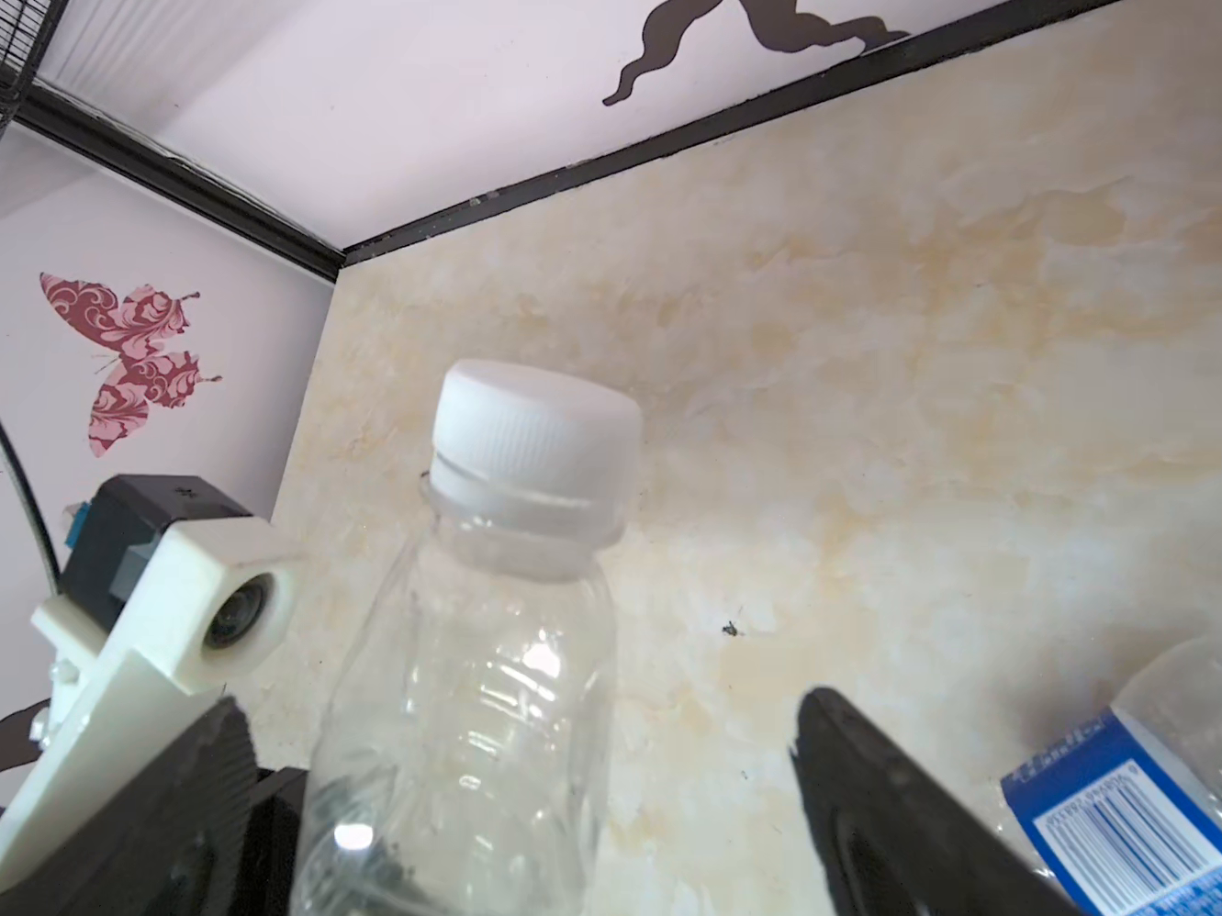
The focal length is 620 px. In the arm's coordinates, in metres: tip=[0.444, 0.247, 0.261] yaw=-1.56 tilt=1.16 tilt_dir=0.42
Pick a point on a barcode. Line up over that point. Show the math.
Barcode: at (1131, 851)
Going straight down, the gripper lands at: (923, 746)
Gap right in the image ~ 0.056 m
Gap up in the image ~ -0.026 m
Image right, in the arm's axes = (cos(yaw), sin(yaw)) = (cos(-1.56), sin(-1.56)) = (0.011, -1.000)
Image up, in the arm's axes = (-sin(yaw), cos(yaw)) = (1.000, 0.011)
Move = gap right * image right + gap up * image up = 0.056 * (0.011, -1.000) + (-0.026) * (1.000, 0.011) = (-0.025, -0.056) m
Target = tip + move = (0.444, 0.247) + (-0.025, -0.056) = (0.419, 0.191) m
Length of the move = sqrt((-0.025)**2 + (-0.056)**2) = 0.061 m
Lined up before moving (within 0.02 m)? 0.061 >= 0.02, so no
